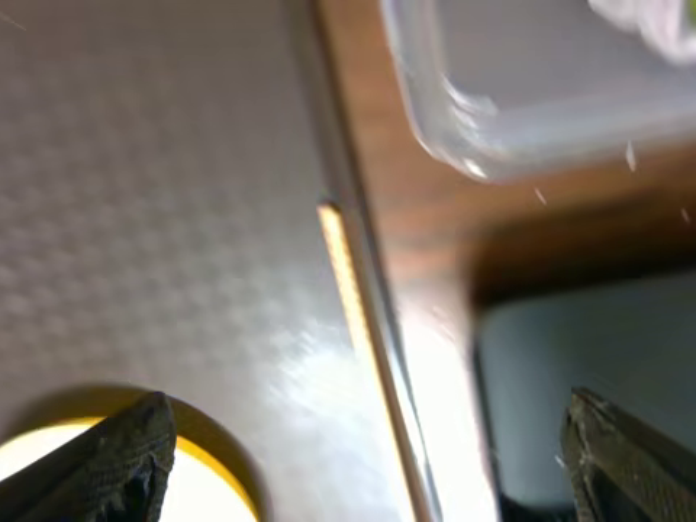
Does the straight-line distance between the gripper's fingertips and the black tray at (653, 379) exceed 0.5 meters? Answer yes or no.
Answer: No
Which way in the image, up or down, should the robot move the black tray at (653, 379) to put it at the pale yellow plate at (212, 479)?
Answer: Down
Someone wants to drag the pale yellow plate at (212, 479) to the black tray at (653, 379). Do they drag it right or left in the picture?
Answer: Right
